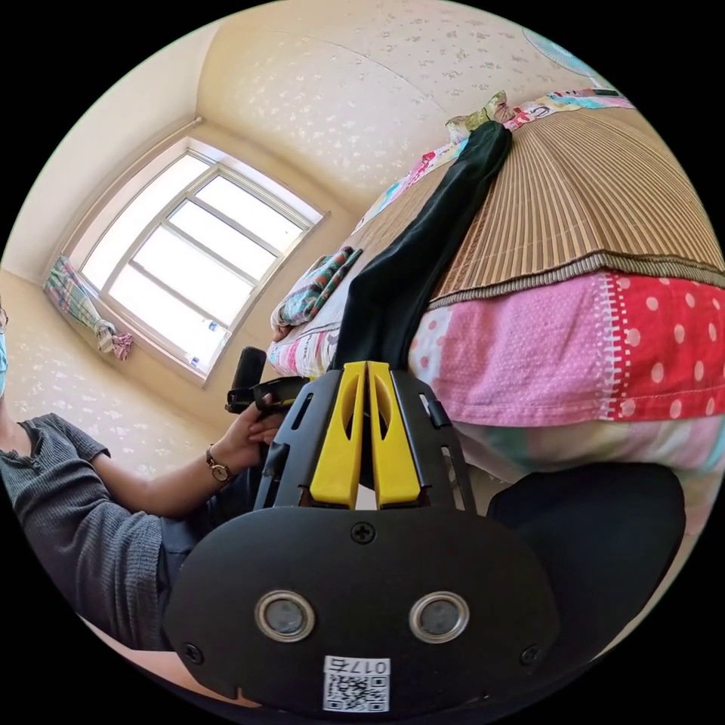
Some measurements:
camera distance: the surface at 402,271 less than the bed at 529,363?
No
The surface at 543,416 — depth?
Somewhere near 108 mm.
The surface at 234,296 and the surface at 537,325: which is further from the camera?
The surface at 234,296 lies farther out.
Length of the straight line joining the bed at 529,363 and the surface at 533,354?
Just about 7 mm.
Which is nearer in depth, the surface at 533,354 or the surface at 386,538?
It's the surface at 386,538.
depth from camera for the surface at 207,283
Close to 1874 mm.
